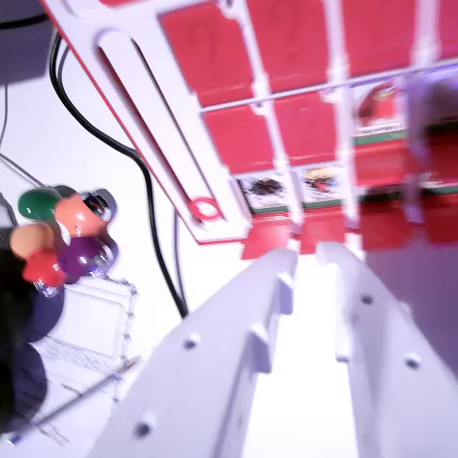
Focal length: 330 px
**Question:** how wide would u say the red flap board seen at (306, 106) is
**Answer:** Just about 2.5 cm.

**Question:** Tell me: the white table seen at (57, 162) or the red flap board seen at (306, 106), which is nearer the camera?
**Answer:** Looks like the red flap board.

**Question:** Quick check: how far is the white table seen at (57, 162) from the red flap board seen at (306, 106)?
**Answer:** Looks like 21.2 cm.

